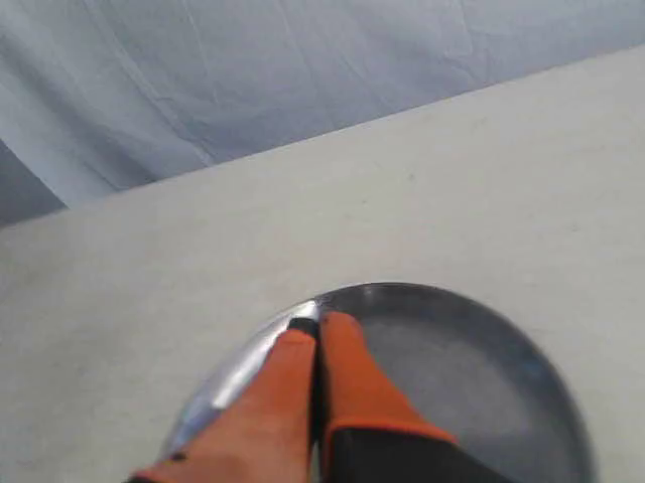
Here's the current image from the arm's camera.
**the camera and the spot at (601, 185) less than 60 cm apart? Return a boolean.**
true

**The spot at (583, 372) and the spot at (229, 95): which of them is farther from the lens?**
the spot at (229, 95)

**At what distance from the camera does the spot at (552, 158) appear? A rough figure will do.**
approx. 45 cm

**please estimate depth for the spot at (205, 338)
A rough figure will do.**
approx. 44 cm

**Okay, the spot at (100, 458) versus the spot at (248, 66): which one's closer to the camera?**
the spot at (100, 458)

